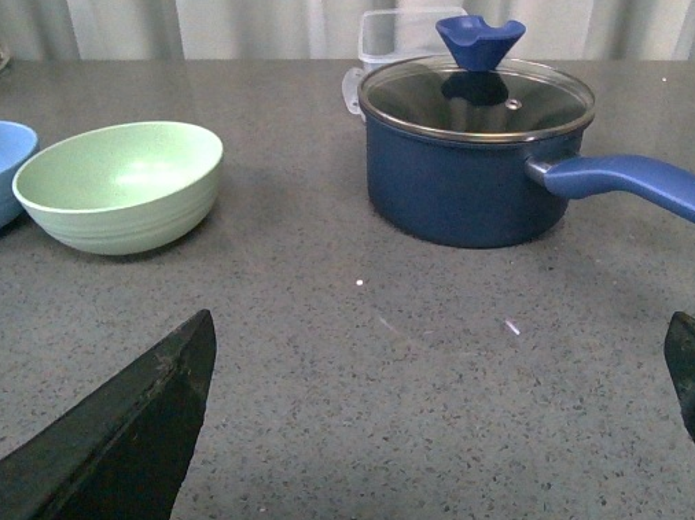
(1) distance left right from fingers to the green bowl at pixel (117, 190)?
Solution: 22.0 centimetres left.
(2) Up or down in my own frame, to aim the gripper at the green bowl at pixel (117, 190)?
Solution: Down.
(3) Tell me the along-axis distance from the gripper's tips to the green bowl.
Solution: 29.9 centimetres.
